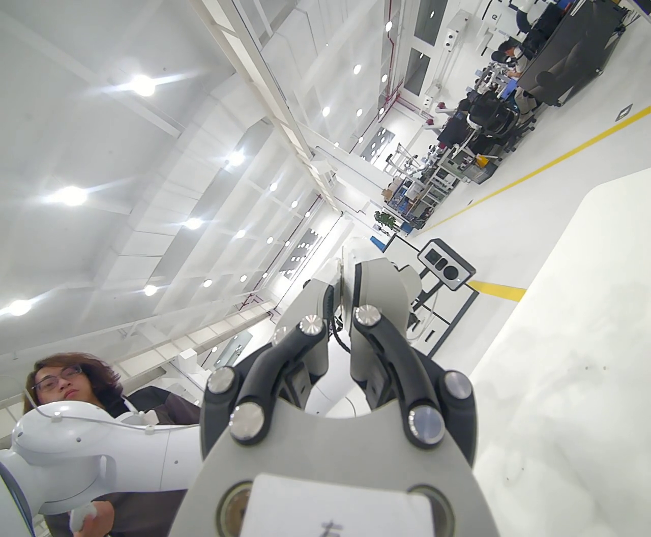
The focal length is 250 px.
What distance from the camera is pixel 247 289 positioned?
291.81 inches

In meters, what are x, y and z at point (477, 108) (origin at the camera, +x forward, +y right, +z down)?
(3.952, 2.509, -2.483)

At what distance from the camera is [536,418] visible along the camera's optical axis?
0.300 m

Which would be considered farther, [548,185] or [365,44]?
[365,44]

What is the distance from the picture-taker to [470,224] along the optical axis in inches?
148.90

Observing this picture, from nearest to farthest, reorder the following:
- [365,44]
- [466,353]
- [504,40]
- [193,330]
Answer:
[466,353] → [504,40] → [365,44] → [193,330]

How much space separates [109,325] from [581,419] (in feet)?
18.922

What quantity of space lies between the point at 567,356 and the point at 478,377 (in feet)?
0.578

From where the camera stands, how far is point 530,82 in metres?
2.982

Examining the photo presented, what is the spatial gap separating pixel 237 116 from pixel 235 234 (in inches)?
96.83

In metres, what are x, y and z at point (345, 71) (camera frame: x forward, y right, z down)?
(5.321, 0.367, -4.162)

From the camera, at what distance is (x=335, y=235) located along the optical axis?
7.465 metres

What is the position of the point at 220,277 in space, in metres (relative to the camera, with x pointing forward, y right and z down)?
(6.014, -2.707, 0.549)

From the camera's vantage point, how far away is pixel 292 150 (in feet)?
18.599

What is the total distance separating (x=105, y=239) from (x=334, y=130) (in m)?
5.657

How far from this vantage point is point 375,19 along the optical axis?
5.054 m

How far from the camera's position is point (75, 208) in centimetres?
275.1

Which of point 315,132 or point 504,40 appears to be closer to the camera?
point 504,40

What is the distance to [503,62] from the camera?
3191mm

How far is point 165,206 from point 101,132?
130.4 centimetres

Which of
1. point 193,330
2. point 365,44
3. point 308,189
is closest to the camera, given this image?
point 365,44

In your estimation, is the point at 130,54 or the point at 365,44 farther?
the point at 365,44

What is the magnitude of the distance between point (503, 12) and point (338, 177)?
4.208 metres
